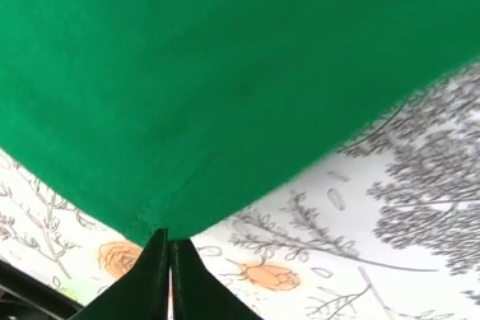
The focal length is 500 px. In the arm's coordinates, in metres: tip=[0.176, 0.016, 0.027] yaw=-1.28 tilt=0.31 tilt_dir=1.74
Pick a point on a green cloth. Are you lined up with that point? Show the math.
Green cloth: pixel (167, 35)
Where the gripper would land: (188, 195)
Offset right in the picture ~ -0.006 m
Offset up in the picture ~ 0.058 m
Picture right, in the arm's axes = (cos(yaw), sin(yaw)) = (cos(-1.28), sin(-1.28)) = (0.287, -0.958)
Picture up, in the arm's axes = (-sin(yaw), cos(yaw)) = (0.958, 0.287)
Move = offset right * picture right + offset up * picture up = -0.006 * (0.287, -0.958) + 0.058 * (0.958, 0.287) = (0.054, 0.022) m
Goal = tip + move = (0.176, 0.016) + (0.054, 0.022) = (0.230, 0.038) m
Length of the move = sqrt(0.054**2 + 0.022**2) = 0.058 m
Lined up (within 0.02 m)? 0.058 >= 0.02, so no
